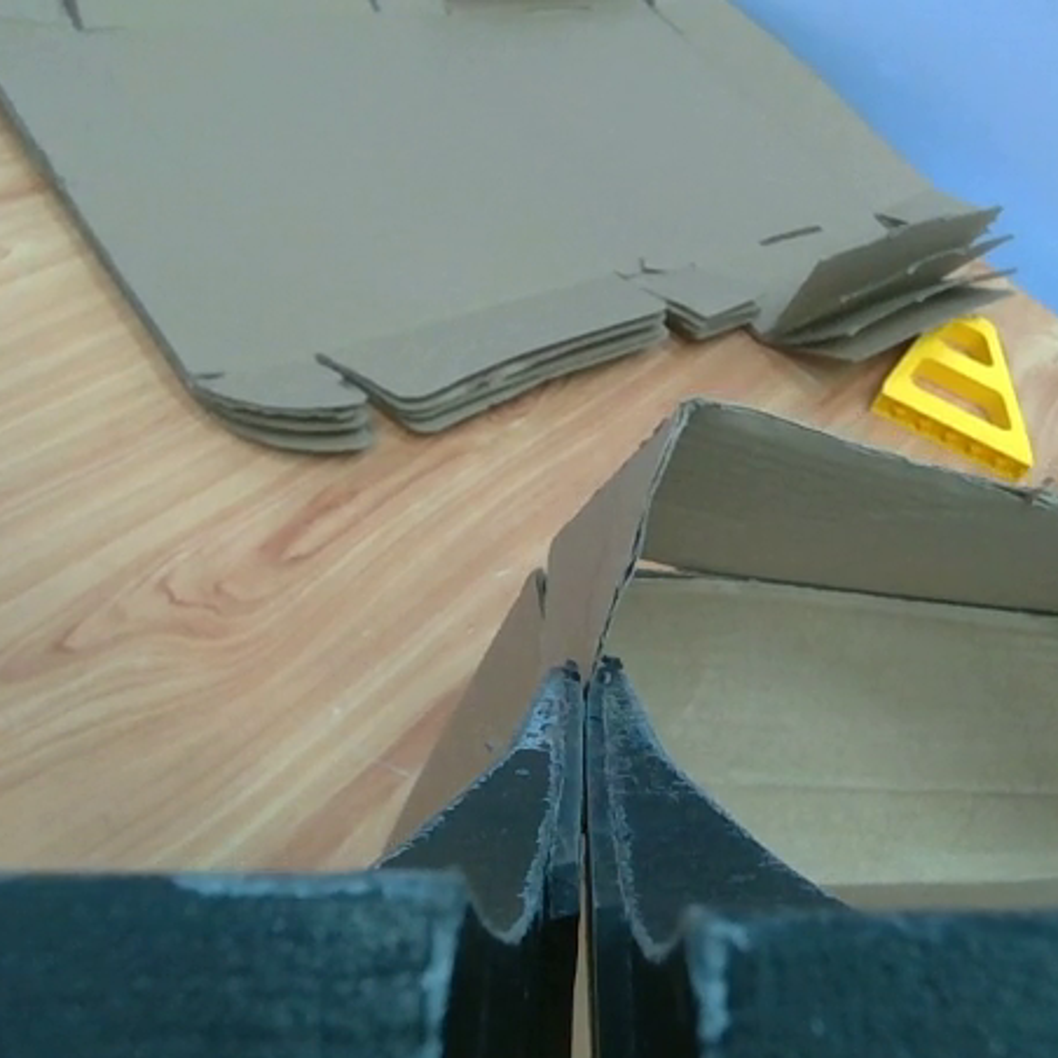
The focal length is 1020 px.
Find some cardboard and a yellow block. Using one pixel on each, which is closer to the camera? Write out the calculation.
Cardboard: at (408, 197), depth ≈ 53.4 cm
Yellow block: at (946, 396), depth ≈ 59.4 cm
Compare the depths: 53.4 < 59.4
Closer: cardboard
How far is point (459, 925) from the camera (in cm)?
3.5
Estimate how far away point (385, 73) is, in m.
0.593
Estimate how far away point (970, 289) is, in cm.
64.2
